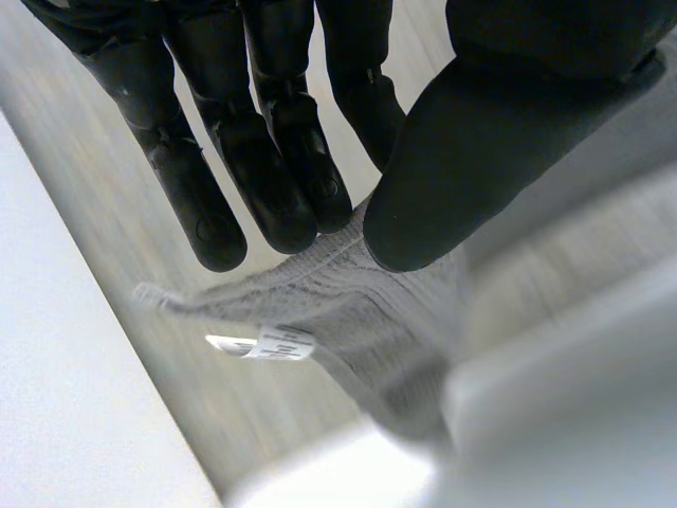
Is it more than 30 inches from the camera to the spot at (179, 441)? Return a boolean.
False
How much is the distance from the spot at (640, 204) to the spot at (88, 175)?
Around 799 millimetres
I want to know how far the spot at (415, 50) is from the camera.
Around 579 millimetres
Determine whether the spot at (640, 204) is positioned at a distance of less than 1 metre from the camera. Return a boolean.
True
